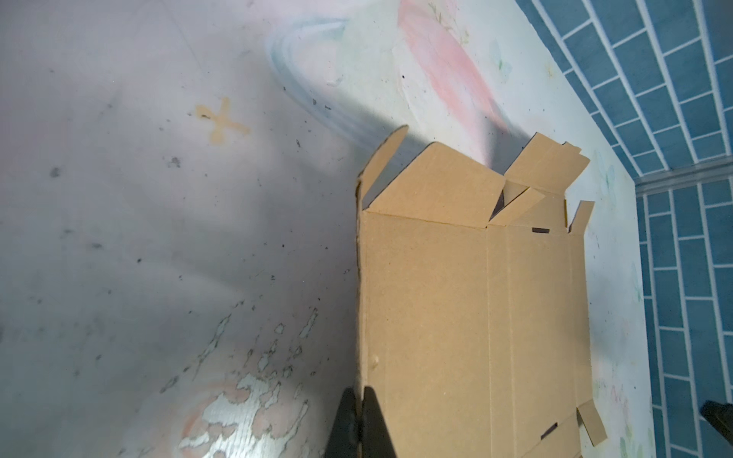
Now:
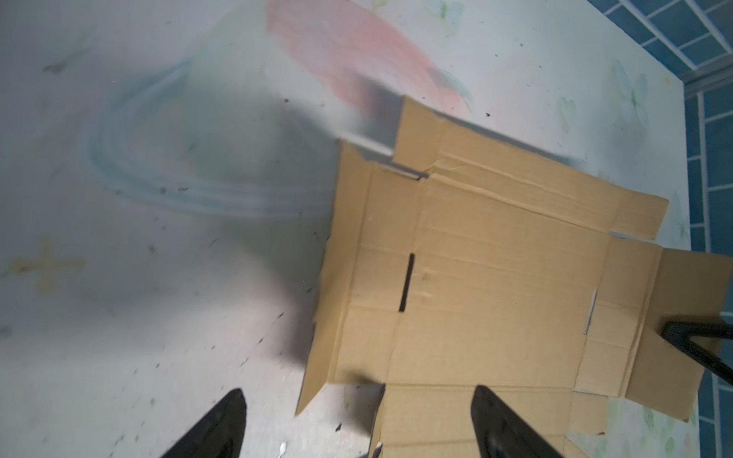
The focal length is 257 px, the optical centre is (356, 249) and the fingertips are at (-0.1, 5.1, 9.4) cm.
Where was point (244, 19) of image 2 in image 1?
[384, 10]
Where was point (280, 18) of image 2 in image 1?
[405, 20]
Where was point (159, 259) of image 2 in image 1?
[301, 154]
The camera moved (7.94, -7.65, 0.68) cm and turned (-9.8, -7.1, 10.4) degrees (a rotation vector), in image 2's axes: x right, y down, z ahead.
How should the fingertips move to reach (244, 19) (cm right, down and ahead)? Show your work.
Same point in image 1: (384, 10)
Lens distortion: small
Without the rotation = (384, 10) rotated by (9.8, 7.1, -10.4) degrees = (368, -97)
Shift in x = 368 - 244 = 124 px
Pixels from centre = 368 - 356 = 12 px
Depth = (focal length × move right - pixels from centre × move ahead) / shift = (257 × 7.94 - 12 × 0.68) / 124 = (2040.58 - 8.16) / 124 = 2032.42 / 124 = 16.4 cm
Right of the camera ≈ -7.2 cm
Down from the camera ≈ -13.7 cm
Offset = (right, down, depth) - fingertips = (-7.2, -13.7, 16.4) - (-0.1, 5.1, 9.4) = (-7.1, -18.8, 7.0) cm
Between the fingers? no
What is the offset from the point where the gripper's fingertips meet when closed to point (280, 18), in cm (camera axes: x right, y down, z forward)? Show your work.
Same point in image 1: (405, 20)
Lens distortion: small
Without the rotation = (405, 20) rotated by (9.8, 7.1, -10.4) degrees = (395, -92)
Shift in x = 395 - 280 = 115 px
Pixels from centre = 395 - 356 = 39 px
Depth = (focal length × move right - pixels from centre × move ahead) / shift = (257 × 7.94 - 39 × 0.68) / 115 = (2040.58 - 26.52) / 115 = 2014.06 / 115 = 17.5 cm
Right of the camera ≈ -5.2 cm
Down from the camera ≈ -14.8 cm
Offset = (right, down, depth) - fingertips = (-5.2, -14.8, 17.5) - (-0.1, 5.1, 9.4) = (-5.1, -19.9, 8.1) cm
Between the fingers? no
